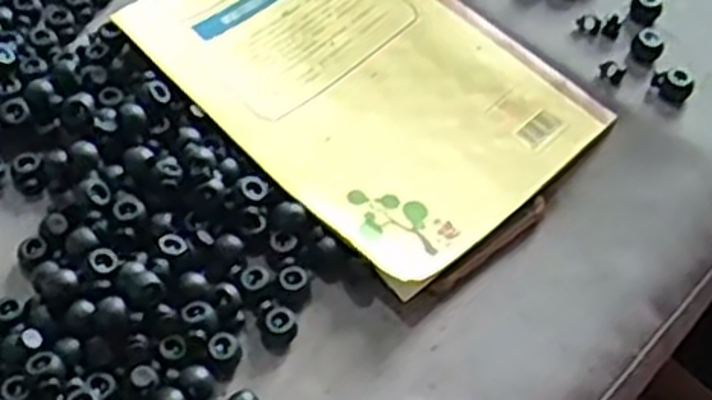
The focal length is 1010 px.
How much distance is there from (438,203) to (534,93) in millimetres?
81

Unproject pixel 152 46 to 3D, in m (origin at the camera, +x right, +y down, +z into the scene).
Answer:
(-0.100, -0.076, 0.490)

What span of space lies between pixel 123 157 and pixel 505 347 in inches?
7.43

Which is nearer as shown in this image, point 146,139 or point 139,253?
point 139,253

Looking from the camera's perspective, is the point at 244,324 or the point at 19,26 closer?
the point at 244,324

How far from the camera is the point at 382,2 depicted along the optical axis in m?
0.522

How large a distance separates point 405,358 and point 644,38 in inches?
8.16

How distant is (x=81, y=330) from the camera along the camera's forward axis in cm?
40.2

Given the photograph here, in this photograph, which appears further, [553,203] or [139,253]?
[553,203]

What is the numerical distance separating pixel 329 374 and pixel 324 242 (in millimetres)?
59

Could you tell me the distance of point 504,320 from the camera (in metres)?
0.437

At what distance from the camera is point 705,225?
0.457 m

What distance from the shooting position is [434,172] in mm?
465

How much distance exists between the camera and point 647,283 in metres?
0.446

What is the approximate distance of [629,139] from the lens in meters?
0.484

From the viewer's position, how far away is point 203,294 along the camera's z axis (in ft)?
1.390

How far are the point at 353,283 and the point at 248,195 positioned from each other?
6.0cm

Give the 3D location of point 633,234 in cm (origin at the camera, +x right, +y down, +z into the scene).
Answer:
(12.3, 1.6, 45.8)

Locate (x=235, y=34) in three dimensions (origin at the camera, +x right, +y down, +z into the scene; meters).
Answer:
(-0.061, -0.083, 0.504)

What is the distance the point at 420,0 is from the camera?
0.524 meters

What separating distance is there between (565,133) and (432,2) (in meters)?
0.103
